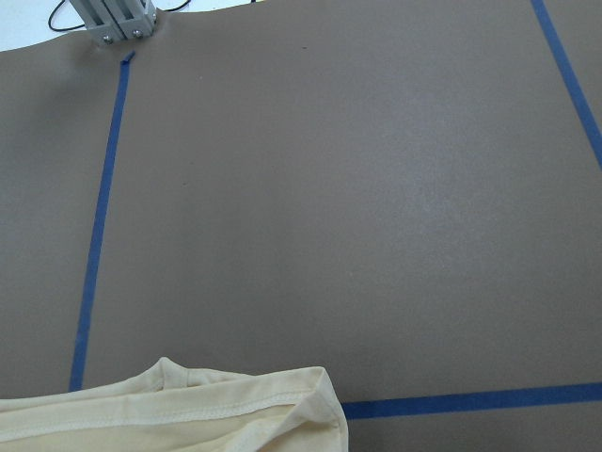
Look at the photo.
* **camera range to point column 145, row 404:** 11.6 inches
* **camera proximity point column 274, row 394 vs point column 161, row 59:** Point column 274, row 394
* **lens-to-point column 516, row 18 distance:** 15.4 inches
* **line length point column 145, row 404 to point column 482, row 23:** 16.5 inches
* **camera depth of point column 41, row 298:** 13.5 inches
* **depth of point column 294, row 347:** 11.6 inches
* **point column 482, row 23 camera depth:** 15.5 inches
